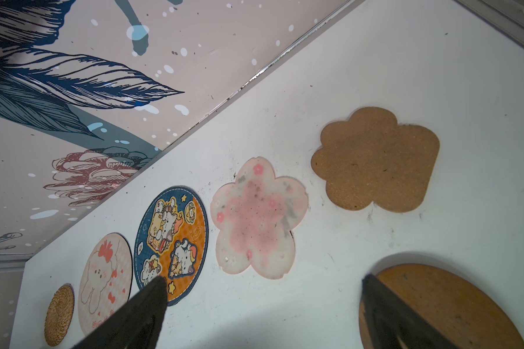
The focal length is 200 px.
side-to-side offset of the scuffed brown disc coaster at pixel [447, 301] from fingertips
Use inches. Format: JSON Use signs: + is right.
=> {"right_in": 6.0}
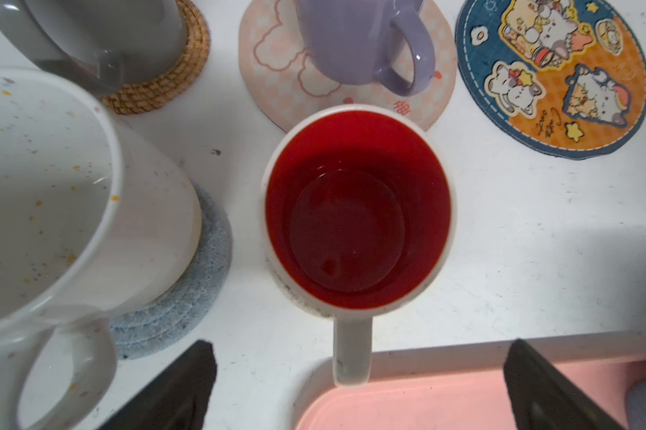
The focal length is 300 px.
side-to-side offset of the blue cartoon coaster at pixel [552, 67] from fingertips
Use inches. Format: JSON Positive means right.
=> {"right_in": 6.8}
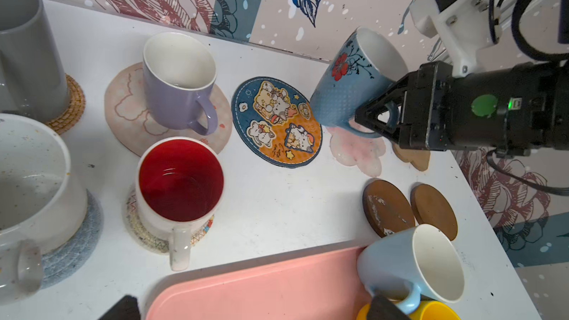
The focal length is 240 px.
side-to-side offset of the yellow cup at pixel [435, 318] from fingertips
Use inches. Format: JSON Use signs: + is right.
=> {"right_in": 8.3}
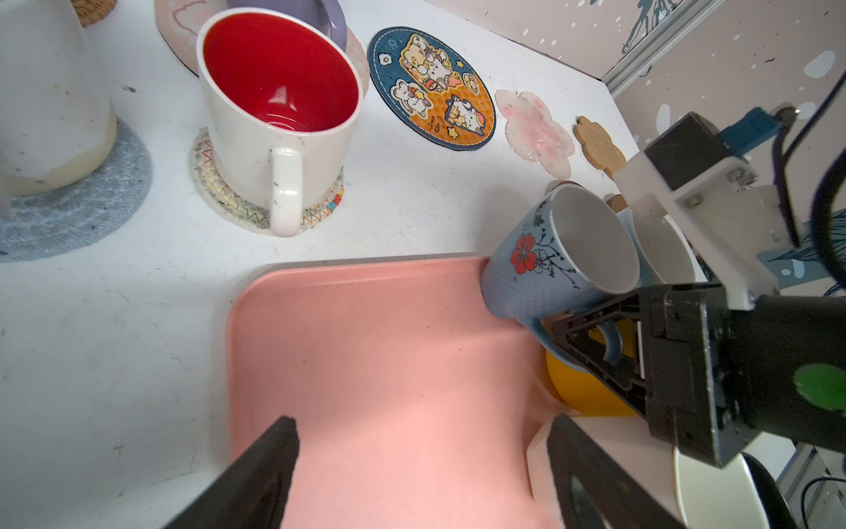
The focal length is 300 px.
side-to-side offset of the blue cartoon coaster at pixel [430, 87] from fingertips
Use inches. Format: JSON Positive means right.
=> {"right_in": 0.4}
